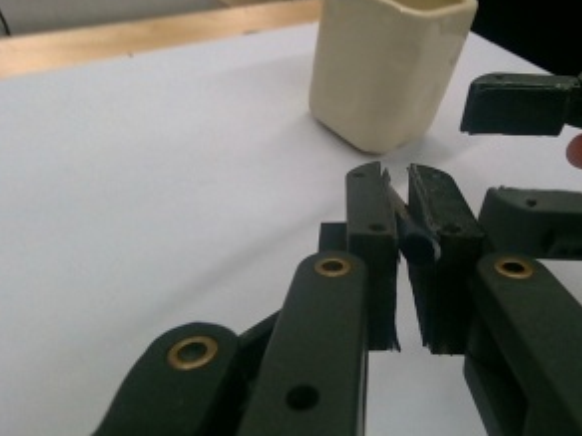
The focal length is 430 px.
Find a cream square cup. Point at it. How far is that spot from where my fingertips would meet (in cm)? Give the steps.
Where the fingertips would meet: at (391, 204), depth: about 11.2 cm
Cream square cup: at (389, 52), depth: about 26.1 cm
Forward = object depth - fingertip depth = 26.1 - 11.2 = 14.9 cm
Right of the fingertips: about 1.2 cm
Down from the fingertips: about -8.9 cm
Straight-line distance = sqrt(forward^2 + right^2 + down^2) = sqrt(14.9^2 + 1.2^2 + (-8.9)^2) = 17.4 cm
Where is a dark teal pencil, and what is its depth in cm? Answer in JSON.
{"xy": [415, 239], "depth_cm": 8.5}
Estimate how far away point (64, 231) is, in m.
0.220
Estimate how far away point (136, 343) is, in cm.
18.6
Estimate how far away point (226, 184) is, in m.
0.269
